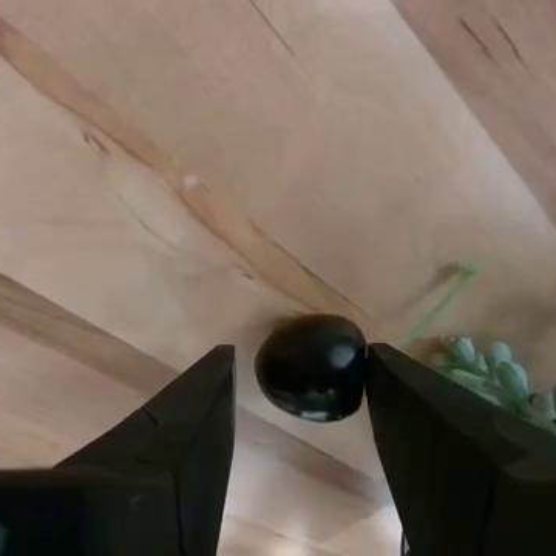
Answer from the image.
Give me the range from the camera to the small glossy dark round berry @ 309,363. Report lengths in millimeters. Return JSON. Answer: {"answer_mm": 111}
